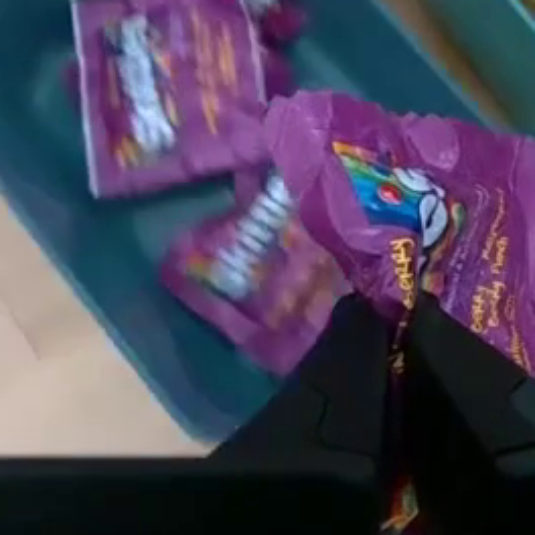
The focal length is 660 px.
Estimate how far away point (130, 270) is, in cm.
24.7
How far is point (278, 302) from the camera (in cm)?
24.9
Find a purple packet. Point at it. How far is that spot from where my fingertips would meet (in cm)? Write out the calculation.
Where the fingertips would meet: pixel (398, 328), depth: about 11.0 cm
Purple packet: pixel (167, 43), depth: about 26.1 cm
Forward = object depth - fingertip depth = 26.1 - 11.0 = 15.1 cm
Right of the fingertips: about -7.8 cm
Down from the fingertips: about -8.7 cm
Distance = sqrt(forward^2 + right^2 + down^2) = sqrt(15.1^2 + (-7.8)^2 + (-8.7)^2) = 19.1 cm
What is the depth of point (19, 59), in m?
0.26
